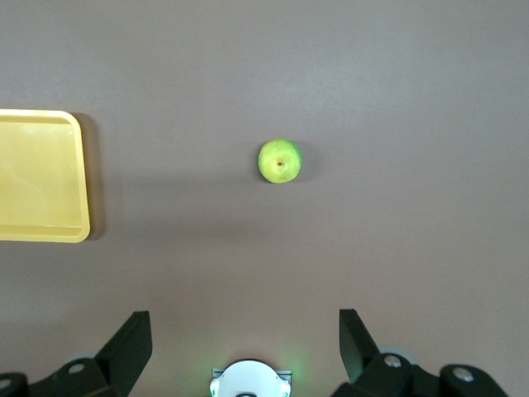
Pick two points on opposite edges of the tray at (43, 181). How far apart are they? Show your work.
True span ≈ 26.1 cm
Edges: (44, 111), (44, 241)
Apparent span = 241 - 111 = 130 px
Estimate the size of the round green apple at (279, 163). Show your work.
True span ≈ 7.9 cm
Edges: (279, 139), (279, 183)
Apparent span = 183 - 139 = 44 px
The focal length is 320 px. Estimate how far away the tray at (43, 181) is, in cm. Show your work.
Distance from the camera = focal length × true span / apparent span = 320 × 26.1 / 130 = 64.2 cm
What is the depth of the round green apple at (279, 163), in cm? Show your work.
Distance from the camera = focal length × true span / apparent span = 320 × 7.9 / 44 = 57.5 cm
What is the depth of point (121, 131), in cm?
63.1
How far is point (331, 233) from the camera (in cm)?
66.4
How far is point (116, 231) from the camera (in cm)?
67.9
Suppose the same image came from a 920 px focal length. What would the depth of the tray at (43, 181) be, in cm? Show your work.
Distance from the camera = focal length × true span / apparent span = 920 × 26.1 / 130 = 184.7 cm
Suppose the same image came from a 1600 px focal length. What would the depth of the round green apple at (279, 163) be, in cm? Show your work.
Distance from the camera = focal length × true span / apparent span = 1600 × 7.9 / 44 = 287.3 cm
